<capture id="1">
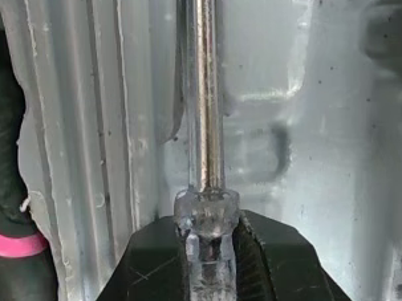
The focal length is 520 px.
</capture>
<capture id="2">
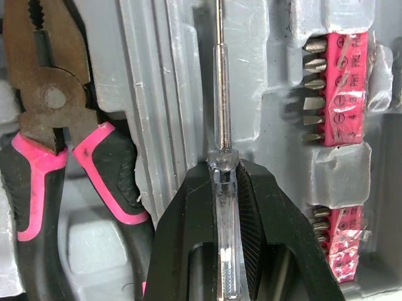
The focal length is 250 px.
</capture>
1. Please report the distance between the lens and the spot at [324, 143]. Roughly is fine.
11 centimetres.
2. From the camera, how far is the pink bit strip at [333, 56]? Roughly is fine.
10 centimetres.
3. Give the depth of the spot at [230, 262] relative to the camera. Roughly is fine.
10 centimetres.
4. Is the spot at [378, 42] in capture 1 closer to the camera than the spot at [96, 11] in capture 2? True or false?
False.
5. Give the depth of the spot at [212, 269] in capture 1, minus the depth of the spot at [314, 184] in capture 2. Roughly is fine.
-2 centimetres.
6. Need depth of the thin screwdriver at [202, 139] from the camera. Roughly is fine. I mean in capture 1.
10 centimetres.
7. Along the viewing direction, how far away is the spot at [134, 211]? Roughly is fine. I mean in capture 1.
10 centimetres.
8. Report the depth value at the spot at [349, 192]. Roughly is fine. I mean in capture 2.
11 centimetres.
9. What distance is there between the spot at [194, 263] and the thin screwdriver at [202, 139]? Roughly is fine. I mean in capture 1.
2 centimetres.
